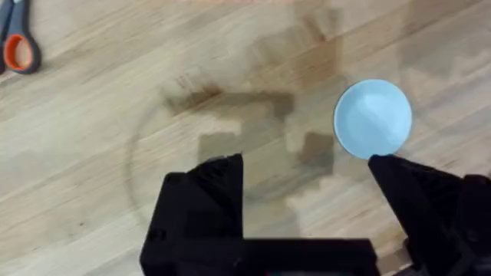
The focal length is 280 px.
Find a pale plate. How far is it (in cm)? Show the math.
Position in the image: (373, 119)
Opposite edges: (333, 126), (411, 109)
Apparent span = √((411 − 333)² + (126 − 109)²) = 80 px
Real span ≈ 11.6 cm
Distance from the camera = focal length × real span ÷ apparent span = 280 × 11.6 ÷ 80 = 40.6 cm
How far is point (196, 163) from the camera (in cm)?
38.9
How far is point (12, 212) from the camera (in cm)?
37.3
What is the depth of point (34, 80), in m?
0.366
